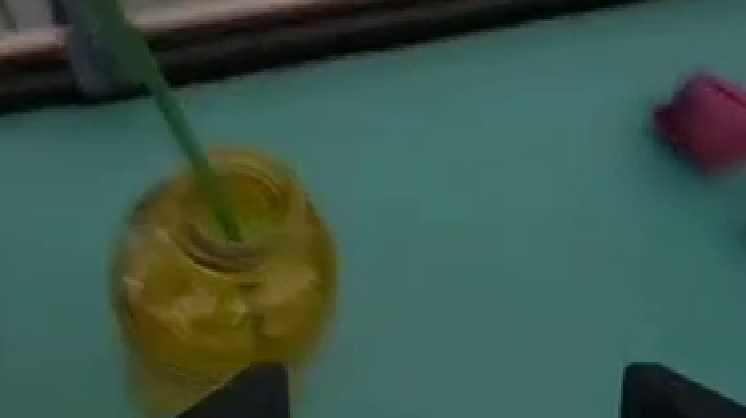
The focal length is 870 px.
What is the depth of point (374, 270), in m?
0.349
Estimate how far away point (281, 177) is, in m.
0.229
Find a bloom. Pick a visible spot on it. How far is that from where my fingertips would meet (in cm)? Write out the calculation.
Where the fingertips would meet: at (464, 409), depth ≈ 11.0 cm
Bloom: at (712, 121), depth ≈ 38.2 cm
Forward = object depth - fingertip depth = 38.2 - 11.0 = 27.2 cm
Right of the fingertips ≈ 13.5 cm
Down from the fingertips ≈ -8.0 cm
Total distance = √(forward² + right² + down²) = √(27.2² + 13.5² + (-8.0)²) = 31.4 cm
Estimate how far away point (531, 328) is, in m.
0.353
